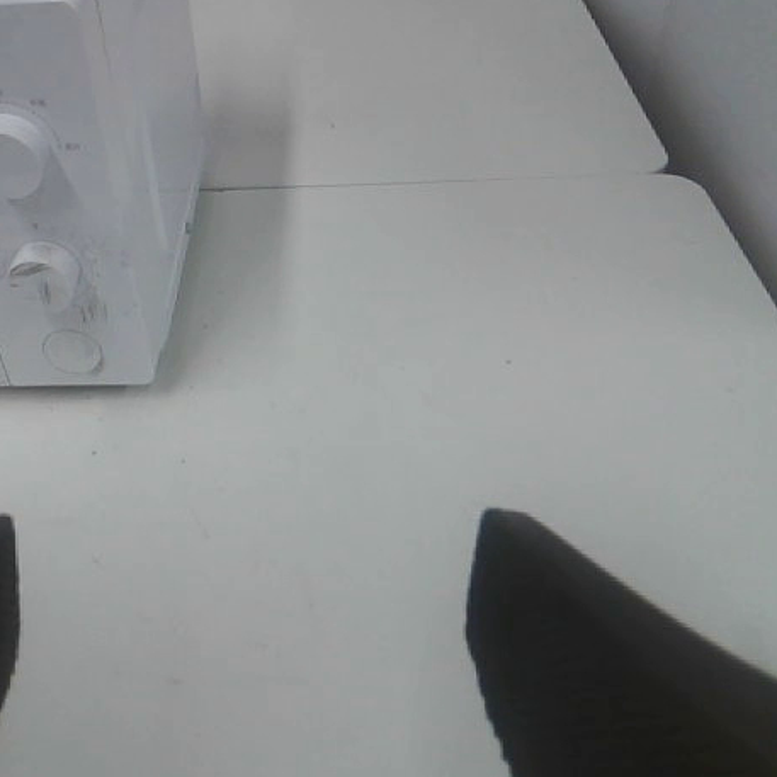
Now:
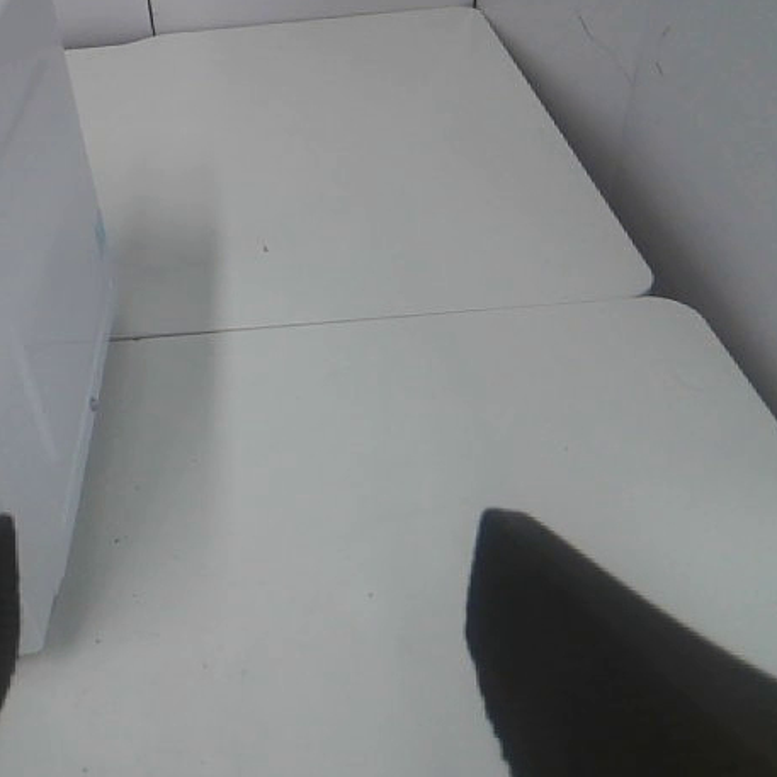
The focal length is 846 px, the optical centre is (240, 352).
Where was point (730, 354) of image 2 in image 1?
[727, 224]
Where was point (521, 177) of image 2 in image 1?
[565, 78]
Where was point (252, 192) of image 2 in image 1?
[324, 82]
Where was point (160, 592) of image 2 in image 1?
[239, 360]
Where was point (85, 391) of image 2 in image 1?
[184, 214]
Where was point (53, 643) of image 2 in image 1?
[157, 386]
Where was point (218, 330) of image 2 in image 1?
[291, 186]
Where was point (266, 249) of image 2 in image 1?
[334, 126]
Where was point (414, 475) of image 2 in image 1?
[446, 293]
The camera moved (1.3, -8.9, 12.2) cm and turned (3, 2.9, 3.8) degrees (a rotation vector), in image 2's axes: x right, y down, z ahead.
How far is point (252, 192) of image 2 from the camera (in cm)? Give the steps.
In image 1: (324, 82)
Lens distortion: small
Corrected for the turn = (324, 82) rotated by (-3, -2.9, -3.8) degrees = (264, 127)
Disparity in y = 127 - 192 = -65 px
Pixels from centre = 127 - 352 = -225 px
Depth = (focal length × move down - pixels from centre × move ahead) / disparity = (846 × (-8.9) - (-225) × 12.2) / (-65) = (-7529.4 - (-2745)) / (-65) = -4784.4 / (-65) = 73.6 cm
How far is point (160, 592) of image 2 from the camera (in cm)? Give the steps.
In image 1: (239, 360)
Lens distortion: small
Corrected for the turn = (239, 360) rotated by (-3, -2.9, -3.8) degrees = (198, 406)
Disparity in y = 406 - 592 = -186 px
Pixels from centre = 406 - 352 = 54 px
Depth = (focal length × move down - pixels from centre × move ahead) / disparity = (846 × (-8.9) - 54 × 12.2) / (-186) = (-7529.4 - 658.8) / (-186) = -8188.2 / (-186) = 44.0 cm
